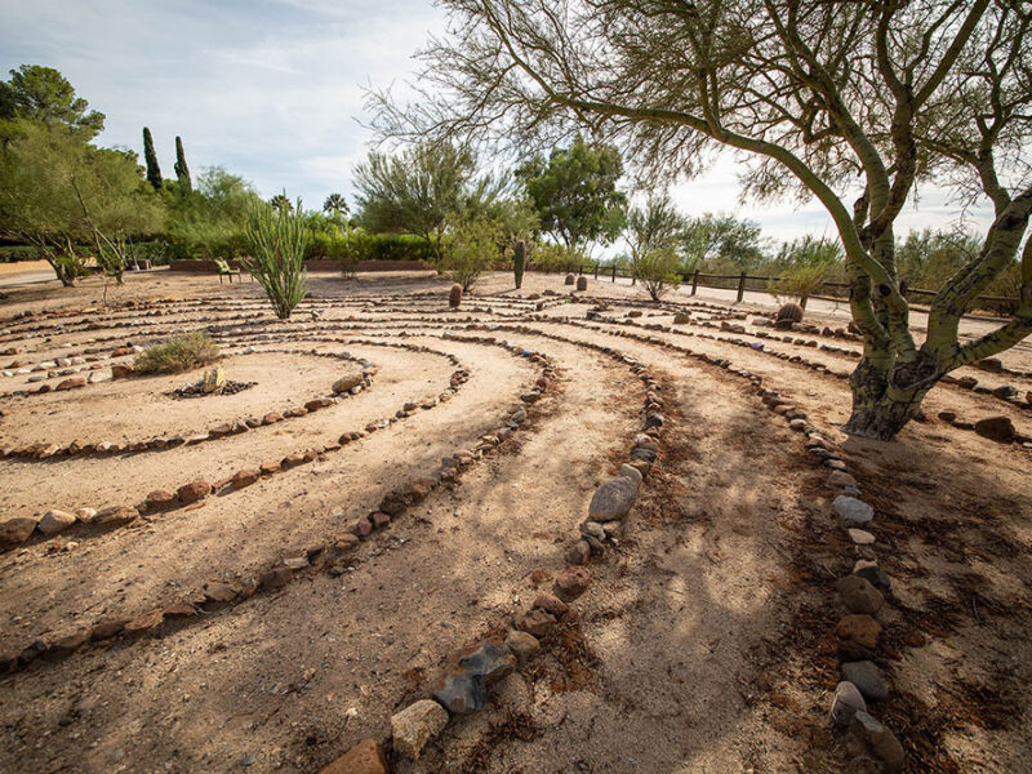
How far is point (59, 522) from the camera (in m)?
3.014
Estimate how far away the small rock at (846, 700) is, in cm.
171.9
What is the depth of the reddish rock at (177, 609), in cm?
227.7
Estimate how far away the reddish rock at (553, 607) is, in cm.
225.2
